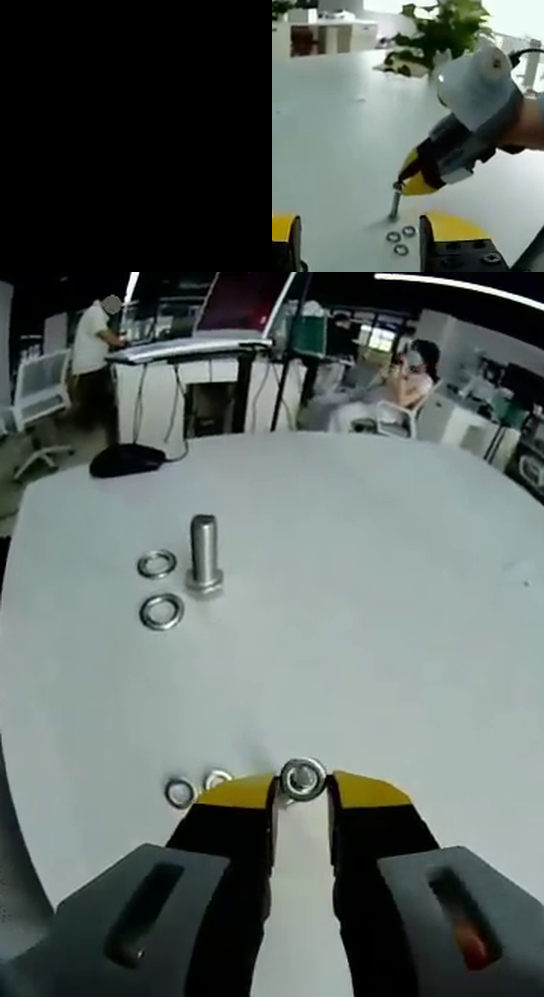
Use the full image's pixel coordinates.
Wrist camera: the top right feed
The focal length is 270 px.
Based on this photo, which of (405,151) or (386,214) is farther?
(405,151)

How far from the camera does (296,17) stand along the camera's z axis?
9.294 ft

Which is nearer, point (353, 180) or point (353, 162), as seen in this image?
point (353, 180)

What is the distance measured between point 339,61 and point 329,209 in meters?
0.893

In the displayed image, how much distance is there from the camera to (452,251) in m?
0.092

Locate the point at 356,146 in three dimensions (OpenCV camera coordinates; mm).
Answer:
(-104, 21, 535)

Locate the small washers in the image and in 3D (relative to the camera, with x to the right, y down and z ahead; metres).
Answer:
(396, 237), at (-0.011, 0.136, 0.345)

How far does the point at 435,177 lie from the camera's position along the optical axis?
0.300 m

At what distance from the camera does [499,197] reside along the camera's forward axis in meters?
0.444

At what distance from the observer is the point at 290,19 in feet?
9.386

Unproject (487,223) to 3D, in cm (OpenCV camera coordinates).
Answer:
(12.6, 13.5, 38.7)

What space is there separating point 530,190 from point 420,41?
2.374ft

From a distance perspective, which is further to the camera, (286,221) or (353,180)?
(353,180)

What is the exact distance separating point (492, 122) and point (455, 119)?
0.237 feet

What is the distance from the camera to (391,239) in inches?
13.34

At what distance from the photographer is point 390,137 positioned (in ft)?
1.935

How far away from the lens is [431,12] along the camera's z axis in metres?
0.987

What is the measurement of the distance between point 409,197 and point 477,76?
25.3cm
